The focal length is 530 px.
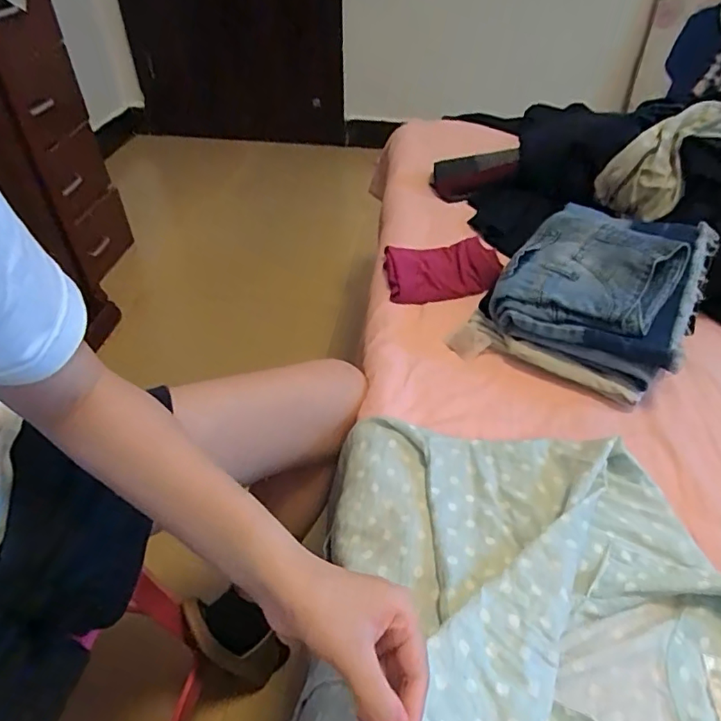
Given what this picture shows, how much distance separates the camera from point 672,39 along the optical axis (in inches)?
80.19

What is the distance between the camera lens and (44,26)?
124.6cm

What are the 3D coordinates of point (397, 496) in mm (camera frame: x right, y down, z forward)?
(36, 131, 511)

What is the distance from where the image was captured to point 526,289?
0.638 m

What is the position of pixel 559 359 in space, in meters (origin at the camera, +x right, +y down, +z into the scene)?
(0.229, -0.001, 0.611)

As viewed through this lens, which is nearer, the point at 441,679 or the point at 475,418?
the point at 441,679

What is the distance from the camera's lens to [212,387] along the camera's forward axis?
0.568 metres

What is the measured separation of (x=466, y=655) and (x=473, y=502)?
159 millimetres

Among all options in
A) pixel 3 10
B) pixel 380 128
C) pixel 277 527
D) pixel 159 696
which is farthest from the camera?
pixel 380 128

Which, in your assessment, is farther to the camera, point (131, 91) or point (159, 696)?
point (131, 91)

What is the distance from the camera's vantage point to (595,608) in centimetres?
41.9

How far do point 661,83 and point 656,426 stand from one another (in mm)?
2257

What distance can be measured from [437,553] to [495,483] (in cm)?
9.9

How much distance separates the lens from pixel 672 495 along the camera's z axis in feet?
1.674

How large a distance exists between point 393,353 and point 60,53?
4.142 feet

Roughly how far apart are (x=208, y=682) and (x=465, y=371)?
577 millimetres

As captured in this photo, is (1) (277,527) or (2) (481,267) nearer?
(1) (277,527)

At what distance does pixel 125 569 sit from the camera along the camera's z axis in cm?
46.4

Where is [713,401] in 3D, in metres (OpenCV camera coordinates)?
(0.392, 0.046, 0.588)

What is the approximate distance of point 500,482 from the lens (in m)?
0.514

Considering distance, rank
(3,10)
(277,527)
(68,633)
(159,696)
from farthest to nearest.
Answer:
(3,10) > (159,696) > (68,633) > (277,527)

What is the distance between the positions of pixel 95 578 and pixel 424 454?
12.32 inches

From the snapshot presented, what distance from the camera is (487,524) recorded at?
18.95 inches
